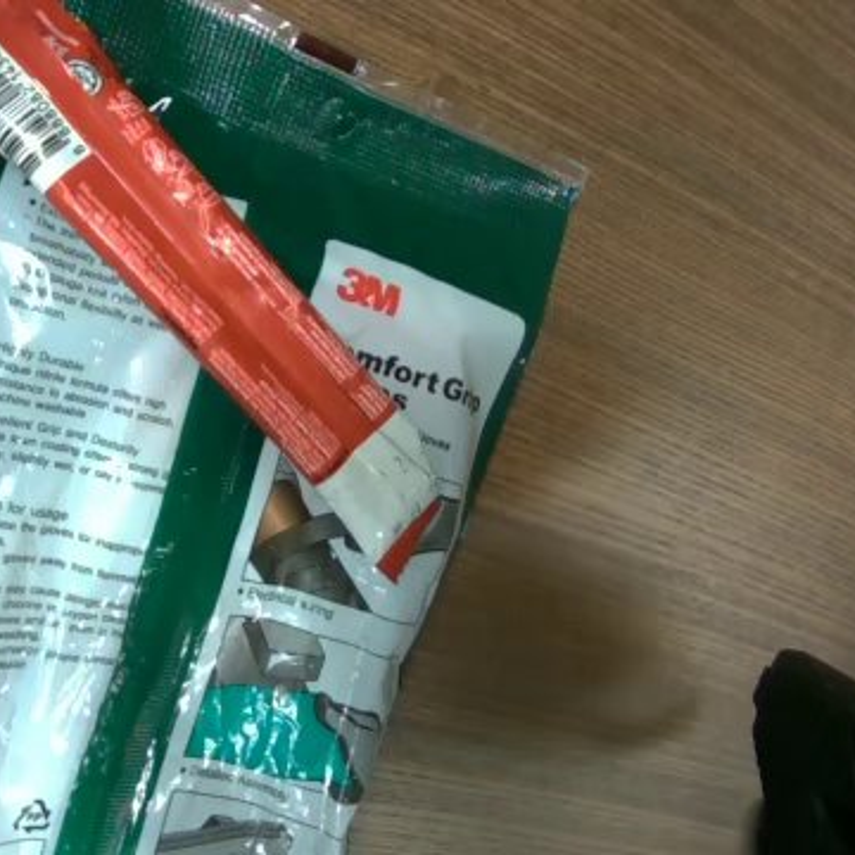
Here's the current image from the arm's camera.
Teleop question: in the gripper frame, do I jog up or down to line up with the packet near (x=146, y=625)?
down
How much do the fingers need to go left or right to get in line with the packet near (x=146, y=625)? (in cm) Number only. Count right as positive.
-4.8
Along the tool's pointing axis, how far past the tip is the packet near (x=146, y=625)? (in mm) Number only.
71
